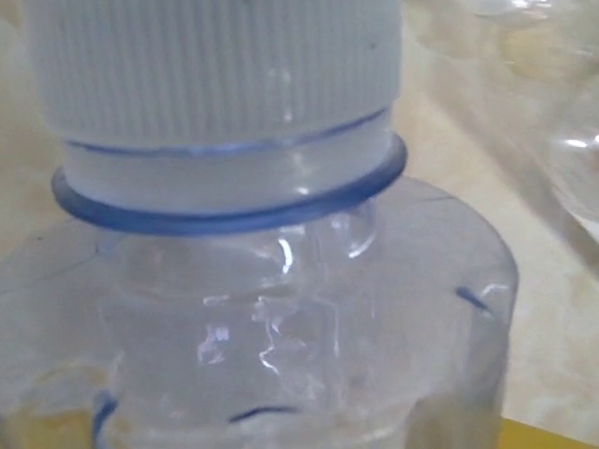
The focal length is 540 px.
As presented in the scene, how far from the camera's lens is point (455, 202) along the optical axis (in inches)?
6.66

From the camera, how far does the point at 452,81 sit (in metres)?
0.154

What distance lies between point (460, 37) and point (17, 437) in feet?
0.461

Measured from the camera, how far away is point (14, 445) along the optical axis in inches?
2.70

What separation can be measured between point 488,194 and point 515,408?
100mm

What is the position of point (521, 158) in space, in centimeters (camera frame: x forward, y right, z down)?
(17.7, 7.1, -2.1)

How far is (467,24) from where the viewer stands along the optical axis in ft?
0.494

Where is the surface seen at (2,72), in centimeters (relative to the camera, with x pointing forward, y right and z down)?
(10.3, -5.9, -3.0)

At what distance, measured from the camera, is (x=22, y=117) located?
107 mm

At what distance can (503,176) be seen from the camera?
0.176 metres

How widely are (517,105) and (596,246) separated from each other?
77 mm

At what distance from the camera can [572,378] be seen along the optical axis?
0.233 m

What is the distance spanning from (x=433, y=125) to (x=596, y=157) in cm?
4.2

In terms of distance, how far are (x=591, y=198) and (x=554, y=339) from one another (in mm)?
89

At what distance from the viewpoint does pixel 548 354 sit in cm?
21.9

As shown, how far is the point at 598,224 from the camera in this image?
154 millimetres

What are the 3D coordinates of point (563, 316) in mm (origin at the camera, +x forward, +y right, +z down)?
(216, 103, 36)
